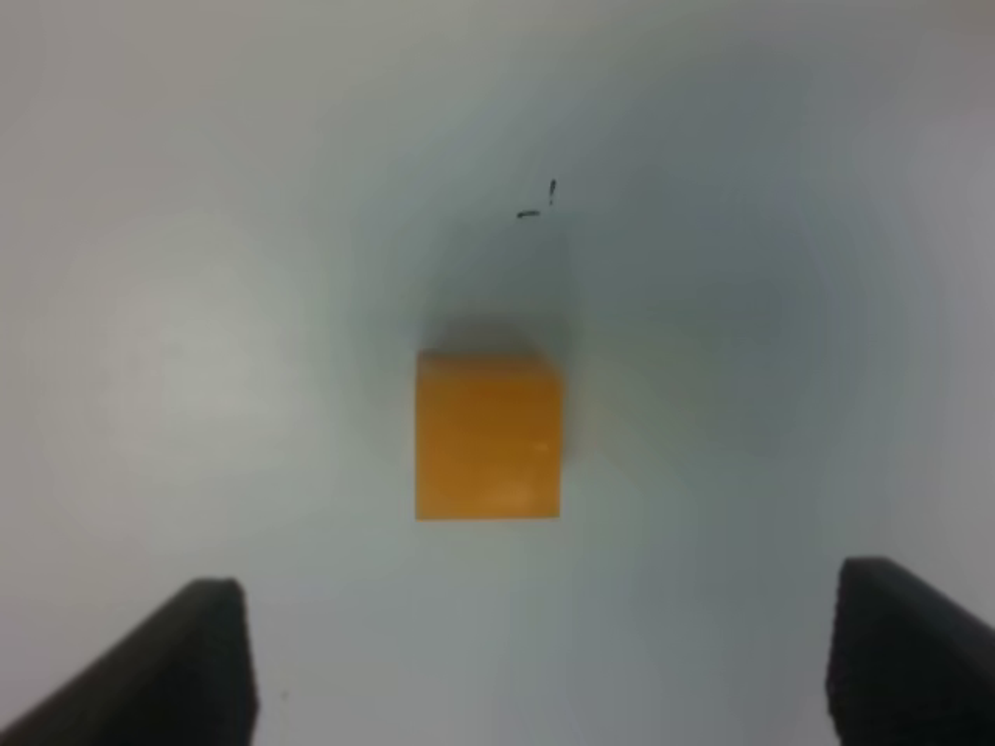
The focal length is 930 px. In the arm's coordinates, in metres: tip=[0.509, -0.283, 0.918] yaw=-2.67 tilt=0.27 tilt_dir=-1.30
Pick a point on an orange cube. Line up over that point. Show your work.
Orange cube: pixel (485, 437)
Going straight down, the gripper lands at: (484, 432)
Gap right in the image ≈ 0.000 m
Gap up in the image ≈ -0.001 m
Image right, in the arm's axes = (cos(yaw), sin(yaw)) = (cos(-2.67), sin(-2.67)) = (-0.891, -0.454)
Image up, in the arm's axes = (-sin(yaw), cos(yaw)) = (0.454, -0.891)
Move = gap right · image right + gap up · image up = 0.000 · (-0.891, -0.454) + (-0.001) · (0.454, -0.891) = (0.000, 0.001) m
Goal = tip + move = (0.509, -0.283) + (0.000, 0.001) = (0.509, -0.282) m
Distance to move = √(0.000² + 0.001²) = 0.001 m
Lined up before moving (within 0.02 m)? 0.001 < 0.02, so yes
